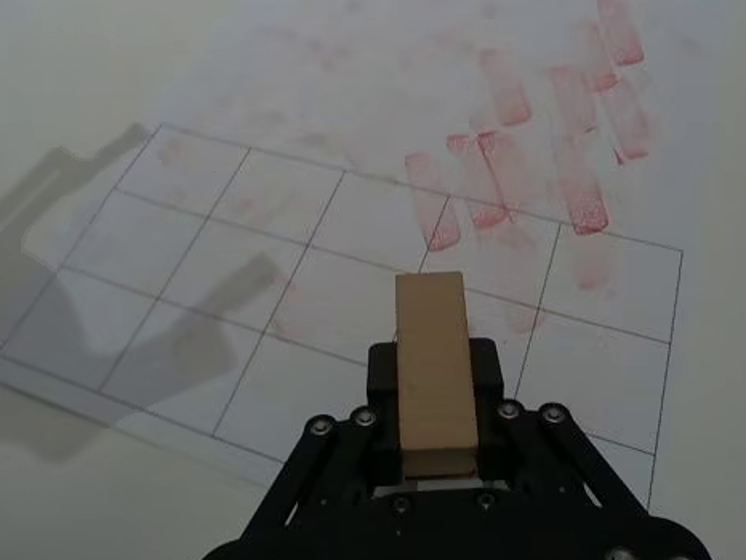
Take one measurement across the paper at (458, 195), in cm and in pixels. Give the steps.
True span ≈ 21.3 cm
Opposite edges: (137, 156), (697, 224)
Span in pixels = √((697 − 137)² + (224 − 156)²) = 564 px
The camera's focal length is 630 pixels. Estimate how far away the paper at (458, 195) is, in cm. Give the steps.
Depth = focal length × true span ÷ span in pixels = 630 × 21.3 ÷ 564 = 23.8 cm
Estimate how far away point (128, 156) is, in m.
0.253
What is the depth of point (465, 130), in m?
0.244
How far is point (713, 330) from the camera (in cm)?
19.5
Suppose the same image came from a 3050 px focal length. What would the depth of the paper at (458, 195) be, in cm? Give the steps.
Depth = focal length × true span ÷ span in pixels = 3050 × 21.3 ÷ 564 = 115.2 cm
